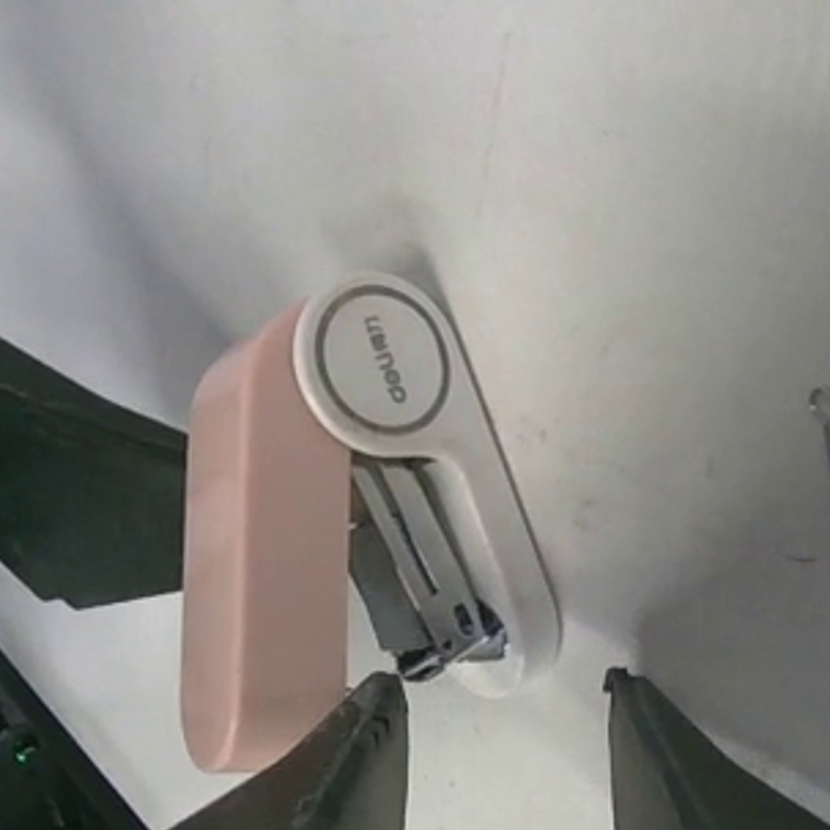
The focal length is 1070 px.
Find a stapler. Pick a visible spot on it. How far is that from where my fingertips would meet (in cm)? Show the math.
Where the fingertips would meet: at (508, 693), depth: about 14.9 cm
Stapler: at (346, 464), depth: about 14.2 cm
Ahead = object depth - fingertip depth = 14.2 - 14.9 = -0.7 cm
Right of the fingertips: about -2.2 cm
Down from the fingertips: about -3.1 cm
Distance = sqrt(ahead^2 + right^2 + down^2) = sqrt((-0.7)^2 + (-2.2)^2 + (-3.1)^2) = 3.9 cm
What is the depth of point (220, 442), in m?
0.143
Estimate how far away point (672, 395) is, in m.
0.128
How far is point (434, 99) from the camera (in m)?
0.140
